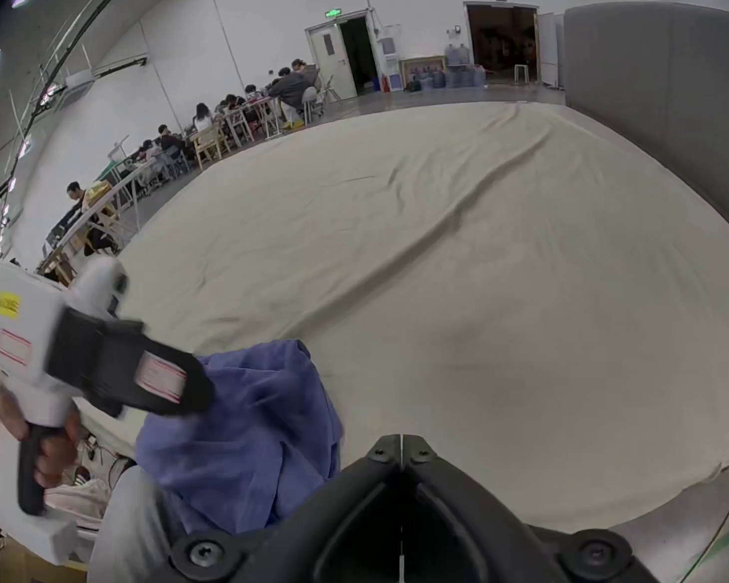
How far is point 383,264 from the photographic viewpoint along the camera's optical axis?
374 mm

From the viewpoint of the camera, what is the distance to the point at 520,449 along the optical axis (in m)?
0.182

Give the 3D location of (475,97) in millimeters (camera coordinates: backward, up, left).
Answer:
(-3823, 3333, -1736)

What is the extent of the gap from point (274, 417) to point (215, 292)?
1.105 ft

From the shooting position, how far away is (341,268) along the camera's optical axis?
394 millimetres

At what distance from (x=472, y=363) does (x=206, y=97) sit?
879.9cm

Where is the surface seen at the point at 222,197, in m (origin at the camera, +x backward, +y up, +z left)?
(-0.843, 0.314, 0.472)

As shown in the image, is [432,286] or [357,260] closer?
[432,286]

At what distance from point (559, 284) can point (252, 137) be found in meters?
5.854

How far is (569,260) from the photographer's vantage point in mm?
296

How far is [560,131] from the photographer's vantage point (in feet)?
2.082

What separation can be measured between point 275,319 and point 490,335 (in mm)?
262

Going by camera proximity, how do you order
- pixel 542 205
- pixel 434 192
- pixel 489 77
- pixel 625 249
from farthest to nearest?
pixel 489 77, pixel 434 192, pixel 542 205, pixel 625 249

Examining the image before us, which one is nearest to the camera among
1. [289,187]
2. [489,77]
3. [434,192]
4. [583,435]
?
[583,435]

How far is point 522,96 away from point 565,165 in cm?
492.0

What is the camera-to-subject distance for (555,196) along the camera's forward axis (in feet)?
1.305

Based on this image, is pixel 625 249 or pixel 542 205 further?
pixel 542 205

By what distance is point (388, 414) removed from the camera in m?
0.238

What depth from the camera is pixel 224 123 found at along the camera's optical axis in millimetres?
4510

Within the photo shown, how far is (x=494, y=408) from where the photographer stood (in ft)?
0.698

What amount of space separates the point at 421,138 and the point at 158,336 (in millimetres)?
803

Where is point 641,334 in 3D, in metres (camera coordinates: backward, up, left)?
(-0.198, -0.039, -0.291)
